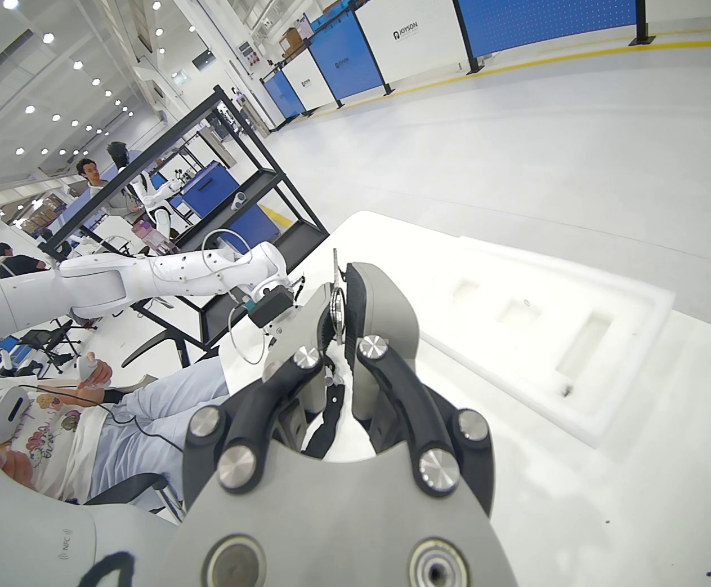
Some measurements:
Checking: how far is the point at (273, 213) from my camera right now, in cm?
approx. 277.3 centimeters
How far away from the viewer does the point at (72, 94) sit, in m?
approx. 3.979 meters
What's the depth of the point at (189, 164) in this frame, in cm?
approx. 340.9 centimeters
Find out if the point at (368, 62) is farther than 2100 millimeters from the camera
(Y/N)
Y
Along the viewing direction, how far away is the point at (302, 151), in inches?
approx. 145.5 inches
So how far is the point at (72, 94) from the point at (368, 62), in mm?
approx. 5285 millimeters
